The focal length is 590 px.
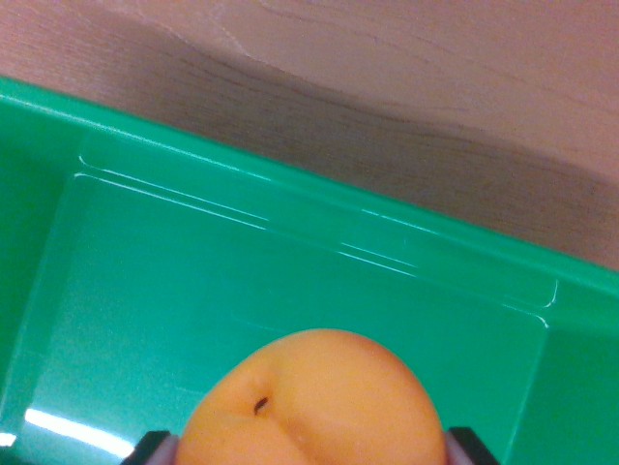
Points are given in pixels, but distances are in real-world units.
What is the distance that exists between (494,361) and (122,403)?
257 mm

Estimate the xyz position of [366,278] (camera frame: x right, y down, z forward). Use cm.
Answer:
(3.6, 2.7, 40.9)

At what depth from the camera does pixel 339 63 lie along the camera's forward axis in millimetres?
407

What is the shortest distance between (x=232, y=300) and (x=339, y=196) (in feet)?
0.504

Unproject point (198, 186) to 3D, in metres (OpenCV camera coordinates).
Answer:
(-0.074, -0.034, 0.382)

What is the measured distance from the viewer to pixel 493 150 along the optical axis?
415 millimetres

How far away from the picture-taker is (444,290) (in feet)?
1.352

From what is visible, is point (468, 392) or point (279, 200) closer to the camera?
point (279, 200)

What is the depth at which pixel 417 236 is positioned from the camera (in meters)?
0.298

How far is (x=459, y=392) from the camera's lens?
414 millimetres

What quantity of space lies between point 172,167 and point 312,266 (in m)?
0.118

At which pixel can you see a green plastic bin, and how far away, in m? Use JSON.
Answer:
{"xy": [193, 185], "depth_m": 0.383}

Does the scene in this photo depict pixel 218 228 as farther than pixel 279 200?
Yes

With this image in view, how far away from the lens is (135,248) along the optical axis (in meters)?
0.399

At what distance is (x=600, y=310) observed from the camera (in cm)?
35.1

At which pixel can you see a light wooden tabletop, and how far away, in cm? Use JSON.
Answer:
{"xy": [406, 87], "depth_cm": 41.0}

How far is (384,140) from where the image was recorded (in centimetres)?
41.1

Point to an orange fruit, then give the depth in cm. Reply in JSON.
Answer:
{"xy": [313, 404], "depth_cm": 12.7}

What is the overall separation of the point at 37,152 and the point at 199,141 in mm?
140

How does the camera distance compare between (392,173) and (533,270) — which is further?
(392,173)
